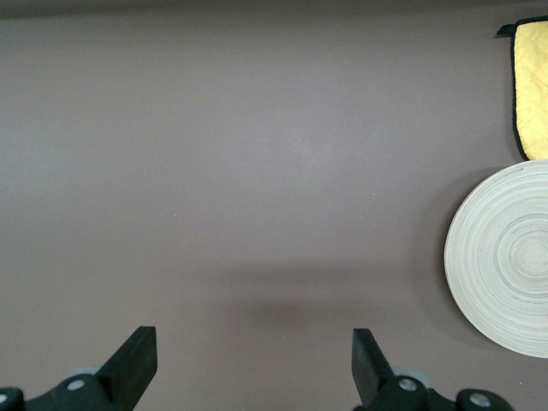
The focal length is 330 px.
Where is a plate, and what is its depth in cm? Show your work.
Location: (497, 237)
Edge pixels: (496, 173), (496, 342)
Apparent size = 342 - 173 = 169 px
Physical size ≈ 26.3 cm
Distance from the camera = focal length * physical size / apparent size = 330 * 26.3 / 169 = 51.4 cm
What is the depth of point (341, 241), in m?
0.55
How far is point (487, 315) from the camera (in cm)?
51.7
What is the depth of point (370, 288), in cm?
54.8
